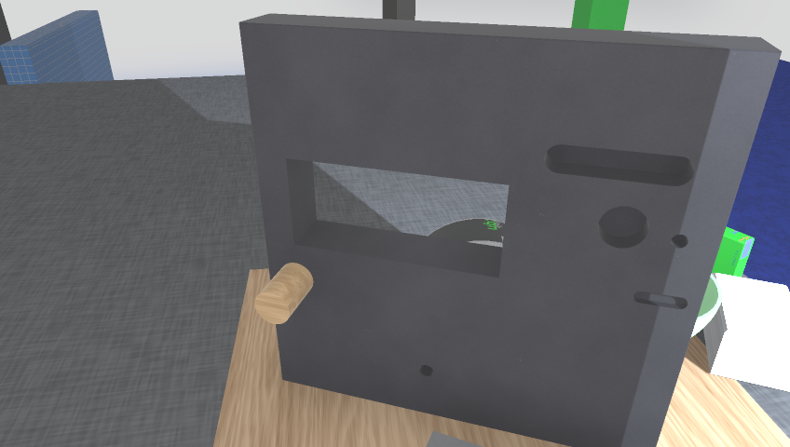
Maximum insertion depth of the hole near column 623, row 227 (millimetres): 10 mm
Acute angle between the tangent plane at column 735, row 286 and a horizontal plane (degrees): 0°
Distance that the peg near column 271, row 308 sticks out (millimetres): 27 mm
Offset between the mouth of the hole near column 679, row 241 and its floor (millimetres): 6 mm
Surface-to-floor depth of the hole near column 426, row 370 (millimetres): 7 mm
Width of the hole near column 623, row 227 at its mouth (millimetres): 19 mm
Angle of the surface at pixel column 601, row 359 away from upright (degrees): 0°
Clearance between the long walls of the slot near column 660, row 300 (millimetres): 6 mm
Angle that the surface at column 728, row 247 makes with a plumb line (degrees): 0°
